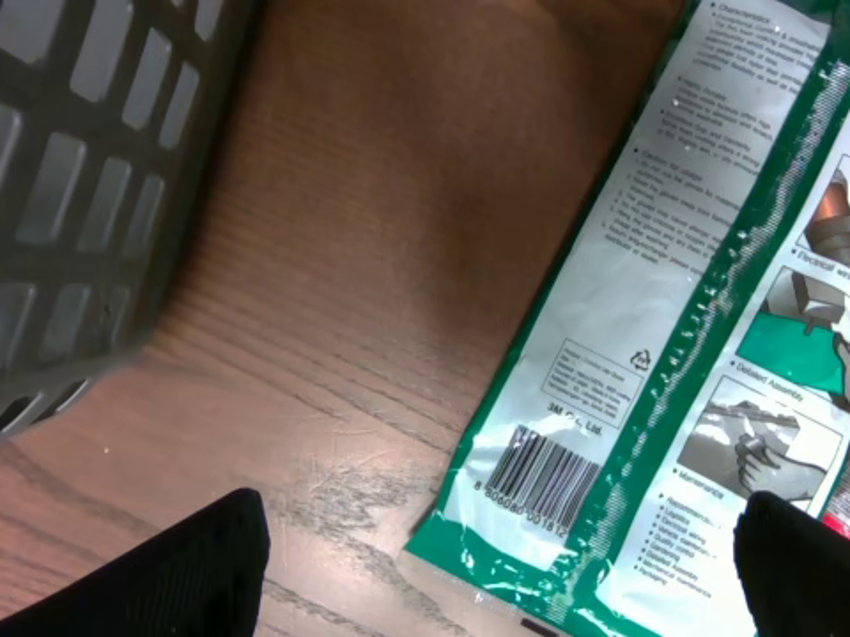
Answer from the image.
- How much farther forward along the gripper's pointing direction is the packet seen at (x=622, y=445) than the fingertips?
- 11cm more.
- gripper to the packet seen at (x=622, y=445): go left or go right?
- I'd say right.
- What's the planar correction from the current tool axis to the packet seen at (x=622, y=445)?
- Move 5cm right and 7cm down.
